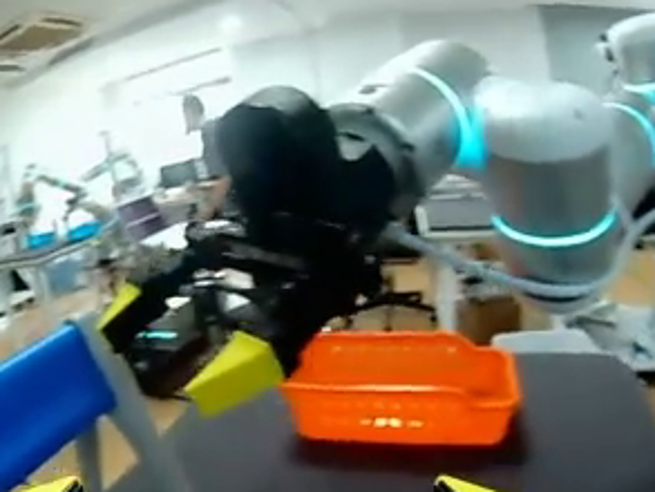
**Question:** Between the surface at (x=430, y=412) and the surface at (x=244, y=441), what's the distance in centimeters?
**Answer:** 24.9 cm

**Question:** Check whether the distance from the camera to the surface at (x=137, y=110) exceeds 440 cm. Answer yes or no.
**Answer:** yes

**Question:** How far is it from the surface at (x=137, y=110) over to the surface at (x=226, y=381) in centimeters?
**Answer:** 645.0 cm

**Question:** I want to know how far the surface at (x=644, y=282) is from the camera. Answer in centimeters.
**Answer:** 311.0 cm

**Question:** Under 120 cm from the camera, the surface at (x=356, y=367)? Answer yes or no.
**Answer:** yes

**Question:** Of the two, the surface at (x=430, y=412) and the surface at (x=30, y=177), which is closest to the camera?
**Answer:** the surface at (x=430, y=412)

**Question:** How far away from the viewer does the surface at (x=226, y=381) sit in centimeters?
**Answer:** 18.9 cm

